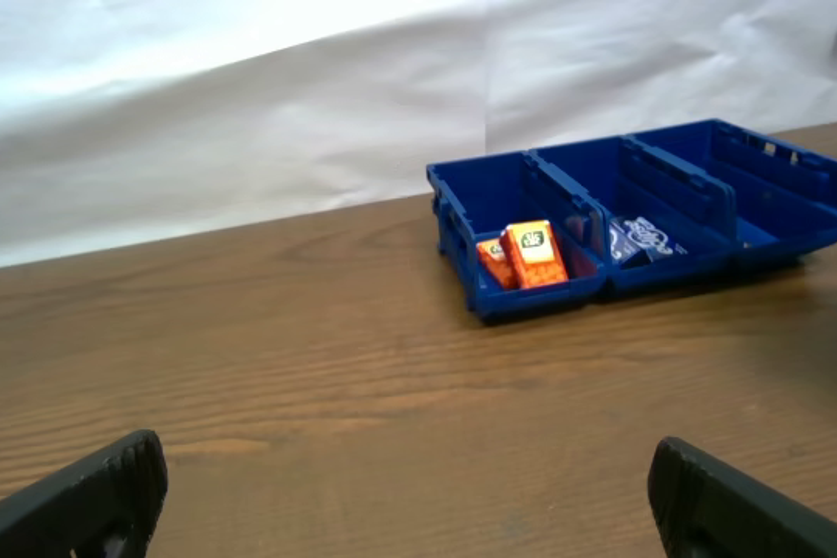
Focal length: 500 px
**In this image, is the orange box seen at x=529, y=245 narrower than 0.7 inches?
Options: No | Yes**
No

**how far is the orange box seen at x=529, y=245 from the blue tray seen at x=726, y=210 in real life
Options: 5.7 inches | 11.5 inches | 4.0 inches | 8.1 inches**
5.7 inches

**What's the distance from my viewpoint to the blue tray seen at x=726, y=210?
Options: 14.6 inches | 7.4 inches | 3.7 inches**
14.6 inches

